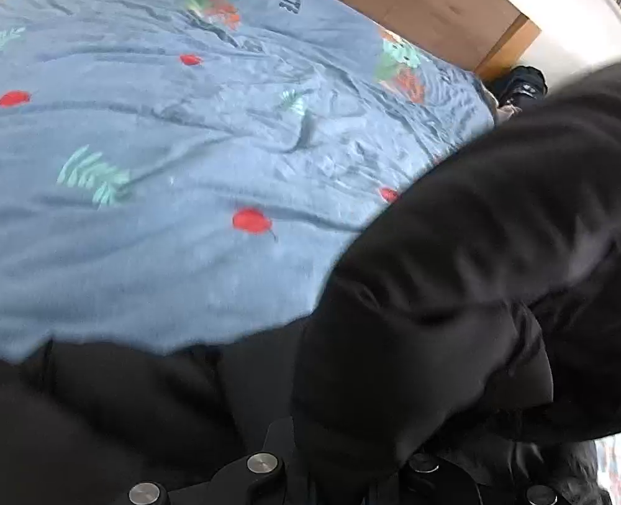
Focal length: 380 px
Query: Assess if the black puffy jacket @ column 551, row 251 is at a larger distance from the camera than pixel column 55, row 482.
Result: Nope.
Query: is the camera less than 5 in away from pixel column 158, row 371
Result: Nope.
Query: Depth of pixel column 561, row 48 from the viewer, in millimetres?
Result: Estimated at 1264 mm.
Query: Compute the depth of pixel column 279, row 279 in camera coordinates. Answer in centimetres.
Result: About 35.2 cm from the camera.
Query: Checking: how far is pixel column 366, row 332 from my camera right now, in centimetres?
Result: I'd estimate 6.0 cm.
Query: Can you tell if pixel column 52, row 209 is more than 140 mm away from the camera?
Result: Yep.
